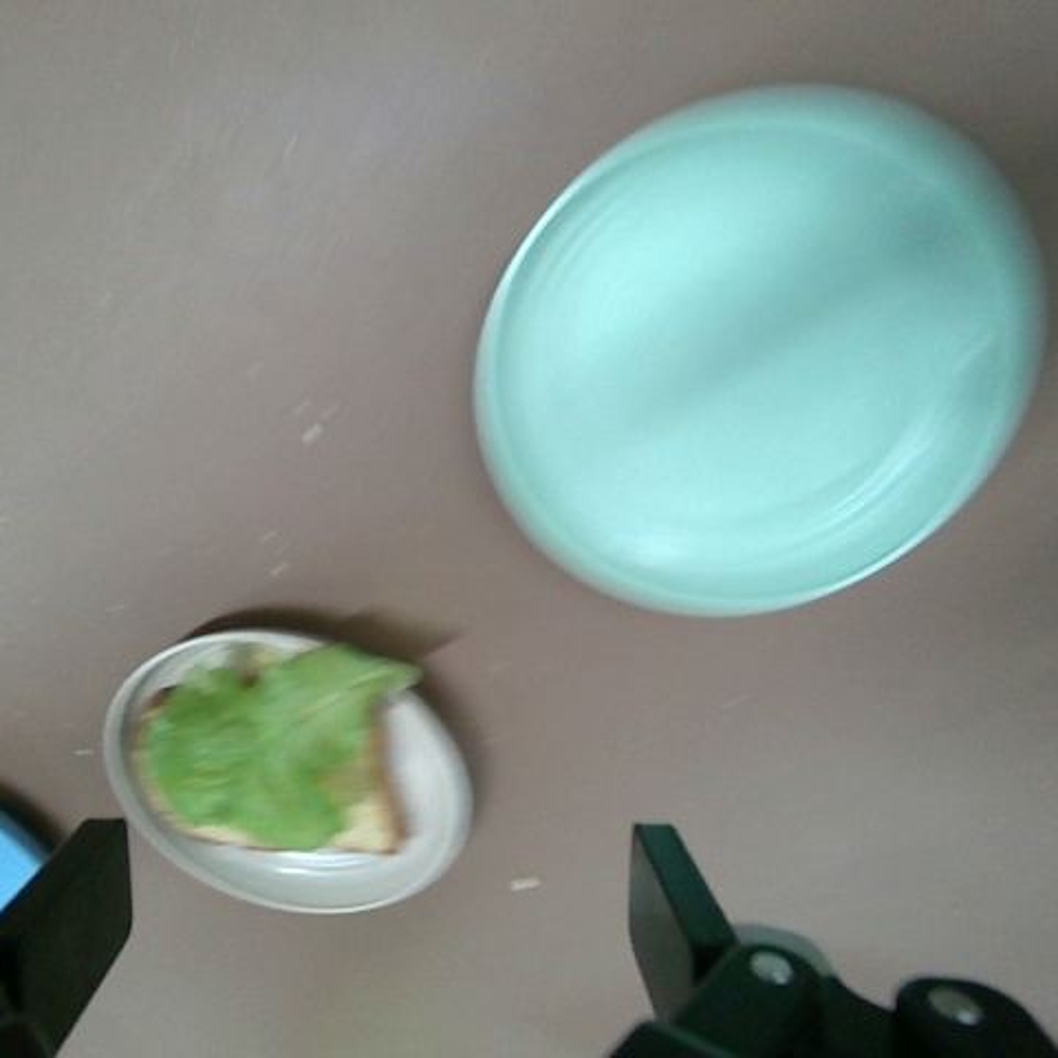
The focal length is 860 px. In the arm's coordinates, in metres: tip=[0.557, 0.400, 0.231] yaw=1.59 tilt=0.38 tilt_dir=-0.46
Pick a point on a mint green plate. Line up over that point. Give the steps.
Mint green plate: at (761, 340)
Where the gripper would land: (508, 452)
Offset right in the picture ≈ 0.097 m
Offset up in the picture ≈ 0.046 m
Picture right, in the arm's axes = (cos(yaw), sin(yaw)) = (cos(1.59), sin(1.59)) = (-0.019, 1.000)
Picture up, in the arm's axes = (-sin(yaw), cos(yaw)) = (-1.000, -0.019)
Move = offset right * picture right + offset up * picture up = 0.097 * (-0.019, 1.000) + 0.046 * (-1.000, -0.019) = (-0.048, 0.096) m
Target = tip + move = (0.557, 0.400) + (-0.048, 0.096) = (0.509, 0.496) m
Length of the move = sqrt((-0.048)^2 + 0.096^2) = 0.107 m
Lined up to begin with (within 0.02 m)? 0.107 >= 0.02, so no
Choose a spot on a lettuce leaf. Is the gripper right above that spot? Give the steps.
Lettuce leaf: at (247, 754)
Where the gripper would land: (508, 452)
Offset right in the picture ≈ -0.135 m
Offset up in the picture ≈ -0.180 m
Picture right, in the arm's axes = (cos(yaw), sin(yaw)) = (cos(1.59), sin(1.59)) = (-0.019, 1.000)
Picture up, in the arm's axes = (-sin(yaw), cos(yaw)) = (-1.000, -0.019)
Move = offset right * picture right + offset up * picture up = -0.135 * (-0.019, 1.000) + (-0.180) * (-1.000, -0.019) = (0.183, -0.132) m
Target = tip + move = (0.557, 0.400) + (0.183, -0.132) = (0.740, 0.268) m
Length of the move = sqrt(0.183^2 + (-0.132)^2) = 0.226 m
Lined up (within 0.02 m)? 0.226 >= 0.02, so no
